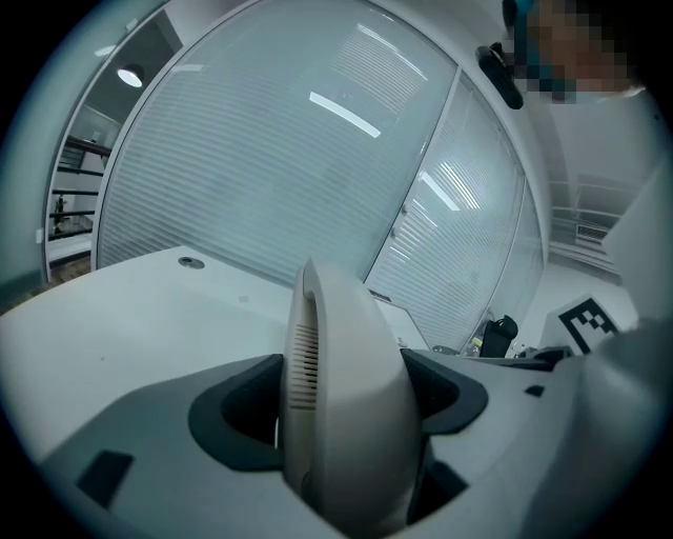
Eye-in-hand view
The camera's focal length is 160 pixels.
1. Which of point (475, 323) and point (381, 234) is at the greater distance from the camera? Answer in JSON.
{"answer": "point (475, 323)"}
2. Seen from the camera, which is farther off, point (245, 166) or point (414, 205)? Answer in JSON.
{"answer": "point (414, 205)"}
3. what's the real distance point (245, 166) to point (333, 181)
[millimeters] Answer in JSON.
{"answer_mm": 268}
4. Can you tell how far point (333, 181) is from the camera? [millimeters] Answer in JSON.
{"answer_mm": 456}
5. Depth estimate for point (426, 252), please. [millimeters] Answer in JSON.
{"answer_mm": 620}
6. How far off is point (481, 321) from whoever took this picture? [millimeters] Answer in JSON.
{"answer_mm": 955}
